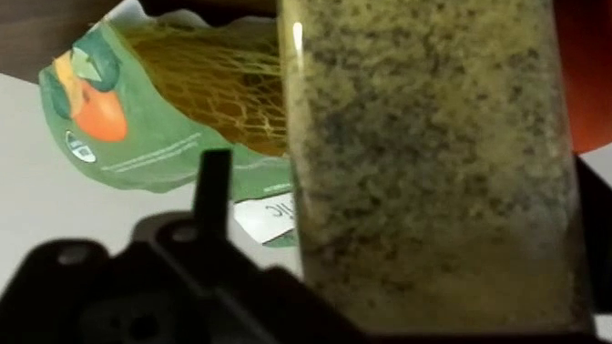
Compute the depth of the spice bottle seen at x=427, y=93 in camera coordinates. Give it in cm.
Approx. 14.0cm

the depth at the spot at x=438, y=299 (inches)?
Approx. 5.5in

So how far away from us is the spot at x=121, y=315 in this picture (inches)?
Approx. 4.5in

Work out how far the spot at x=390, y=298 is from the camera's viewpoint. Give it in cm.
Approx. 14.0cm

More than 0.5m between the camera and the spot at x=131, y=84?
No

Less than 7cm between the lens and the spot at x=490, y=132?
No

